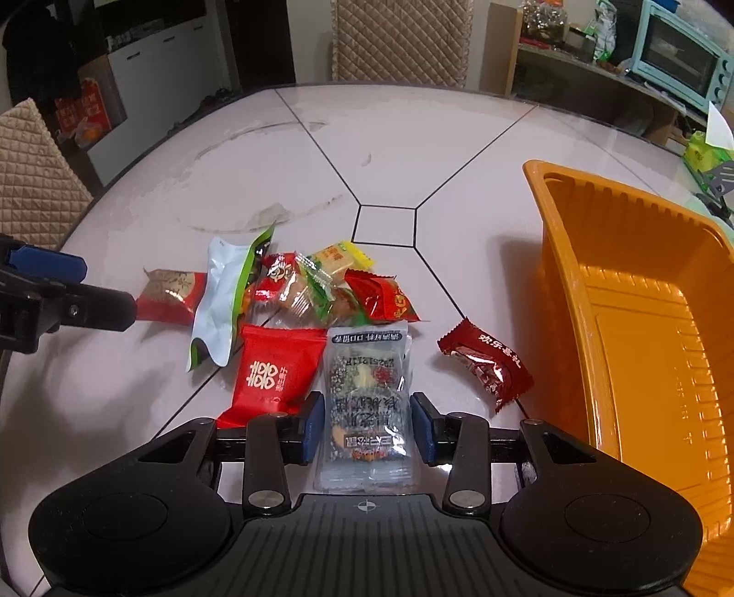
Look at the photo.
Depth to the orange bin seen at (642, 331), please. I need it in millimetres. Around 189 millimetres.
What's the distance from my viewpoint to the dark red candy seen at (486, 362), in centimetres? Somewhere near 16.8 centimetres.
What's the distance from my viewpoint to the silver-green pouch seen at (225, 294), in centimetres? Close to 18.5 centimetres.
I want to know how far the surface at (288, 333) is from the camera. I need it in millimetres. Maybe 172 millimetres.
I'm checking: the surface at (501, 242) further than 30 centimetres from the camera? no
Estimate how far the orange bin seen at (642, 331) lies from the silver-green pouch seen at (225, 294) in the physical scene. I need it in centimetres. Just about 28.2 centimetres.
